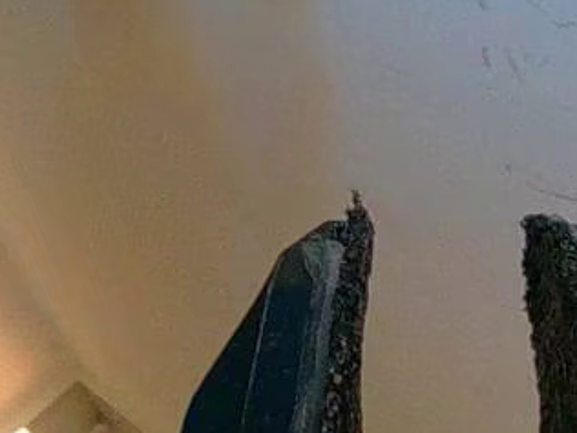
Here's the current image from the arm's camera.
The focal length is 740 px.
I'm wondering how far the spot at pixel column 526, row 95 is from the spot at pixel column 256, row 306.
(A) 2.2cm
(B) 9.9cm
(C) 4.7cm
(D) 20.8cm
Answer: D
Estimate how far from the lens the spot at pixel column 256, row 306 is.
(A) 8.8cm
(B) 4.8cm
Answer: A
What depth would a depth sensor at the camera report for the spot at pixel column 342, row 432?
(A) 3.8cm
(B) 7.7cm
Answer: B
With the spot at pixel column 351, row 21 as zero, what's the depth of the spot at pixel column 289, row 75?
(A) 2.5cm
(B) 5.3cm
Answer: B
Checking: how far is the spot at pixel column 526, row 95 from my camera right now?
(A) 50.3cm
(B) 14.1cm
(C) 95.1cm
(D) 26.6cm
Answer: D
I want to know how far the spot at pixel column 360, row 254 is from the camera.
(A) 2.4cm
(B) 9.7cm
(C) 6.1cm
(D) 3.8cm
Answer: B
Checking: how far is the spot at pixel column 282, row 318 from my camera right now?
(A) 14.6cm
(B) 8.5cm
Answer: B
